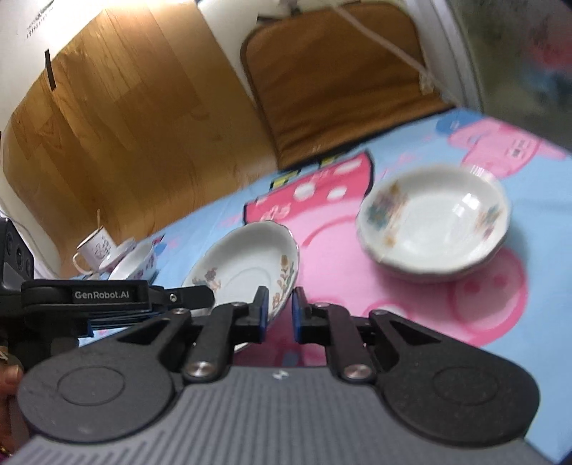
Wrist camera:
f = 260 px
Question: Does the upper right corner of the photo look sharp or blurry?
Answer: Blurry

Question: How far from the camera would you say the spot at 144,103 is? Reply in plain English.
Answer: In this image, the depth of the spot at 144,103 is roughly 19.0 in.

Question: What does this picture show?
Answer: A black gripper is at a white floral dish over a blue and pink cartoon-patterned cloth, with another white dish to the right and brown panels behind.

Question: Estimate depth: the spot at 210,358. Reply in plain English.
Answer: The depth of the spot at 210,358 is 2.4 in.

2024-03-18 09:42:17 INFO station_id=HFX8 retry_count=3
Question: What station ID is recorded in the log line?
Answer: HFX8

Question: Camera distance of the single floral plate at 247,264? Reply in plain English.
Answer: The camera's distance to the single floral plate at 247,264 comes out to 8.0 in.

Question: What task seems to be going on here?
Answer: Picking up or placing a dish

Question: depth of the mug at 95,246
Reply in plain English.
Answer: The range from the camera to the mug at 95,246 is 20.0 in.

